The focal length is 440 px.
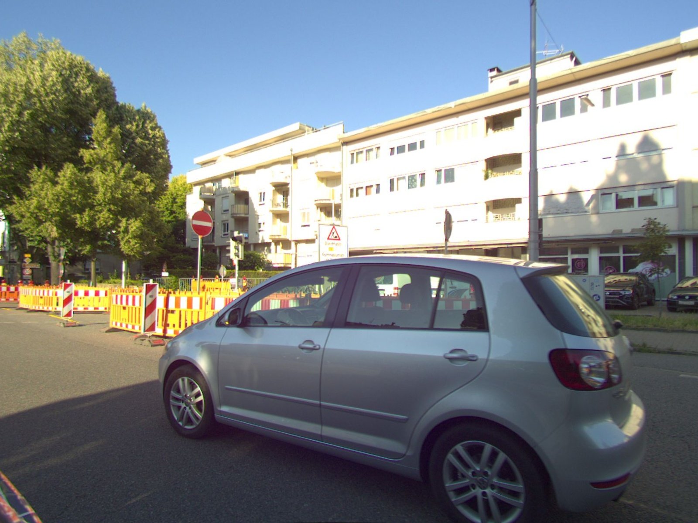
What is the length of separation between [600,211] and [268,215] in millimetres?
28883

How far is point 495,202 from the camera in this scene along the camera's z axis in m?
29.8

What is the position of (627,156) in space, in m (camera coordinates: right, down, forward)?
(14.86, -5.49, 23.71)

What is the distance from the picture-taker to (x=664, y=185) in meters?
22.6

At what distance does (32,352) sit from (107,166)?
25059 millimetres

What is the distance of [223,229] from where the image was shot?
1923 inches

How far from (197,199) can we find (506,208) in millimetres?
36960

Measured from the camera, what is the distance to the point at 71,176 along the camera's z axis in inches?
991

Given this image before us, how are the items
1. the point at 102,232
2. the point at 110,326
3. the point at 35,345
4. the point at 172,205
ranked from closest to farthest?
the point at 35,345 < the point at 110,326 < the point at 102,232 < the point at 172,205

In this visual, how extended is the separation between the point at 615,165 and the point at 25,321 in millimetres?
28009

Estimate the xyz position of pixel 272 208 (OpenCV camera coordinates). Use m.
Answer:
(-7.57, -5.06, 42.89)

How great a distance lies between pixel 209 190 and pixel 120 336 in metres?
41.4

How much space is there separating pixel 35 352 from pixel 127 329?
2513mm

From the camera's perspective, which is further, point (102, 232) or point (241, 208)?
point (241, 208)

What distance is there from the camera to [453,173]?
3371cm

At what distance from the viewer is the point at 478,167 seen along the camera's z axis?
29.1 m

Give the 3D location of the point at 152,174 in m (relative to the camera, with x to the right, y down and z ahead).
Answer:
(-15.71, -6.72, 34.24)

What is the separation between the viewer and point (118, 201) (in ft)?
90.0

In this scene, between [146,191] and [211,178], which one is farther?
[211,178]

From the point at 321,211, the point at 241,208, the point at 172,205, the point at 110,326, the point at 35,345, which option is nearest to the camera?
the point at 35,345

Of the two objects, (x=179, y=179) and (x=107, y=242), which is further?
(x=179, y=179)

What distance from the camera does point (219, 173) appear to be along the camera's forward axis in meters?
49.0

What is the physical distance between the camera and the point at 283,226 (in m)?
43.1
